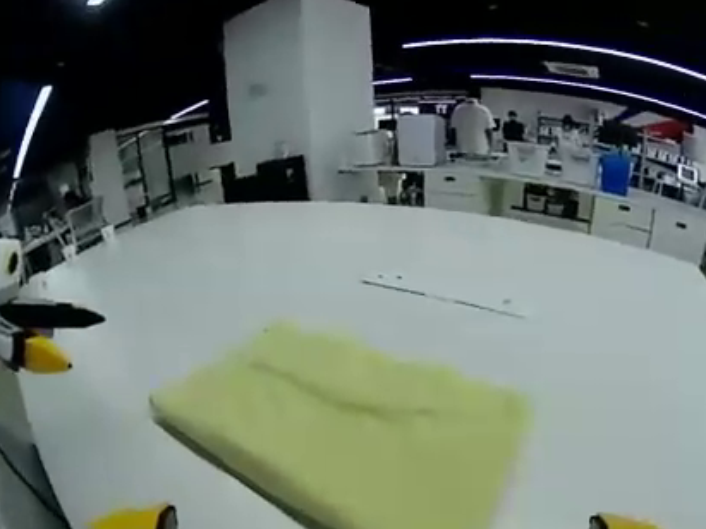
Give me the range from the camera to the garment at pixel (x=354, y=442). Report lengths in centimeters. around 29.7 cm
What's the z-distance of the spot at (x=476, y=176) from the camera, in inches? around 90.0 in
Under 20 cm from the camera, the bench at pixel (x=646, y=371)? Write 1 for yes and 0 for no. 0
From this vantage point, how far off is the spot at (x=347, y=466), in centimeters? around 27.0 cm
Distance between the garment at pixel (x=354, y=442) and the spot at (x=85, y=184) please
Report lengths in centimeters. around 684.5 cm
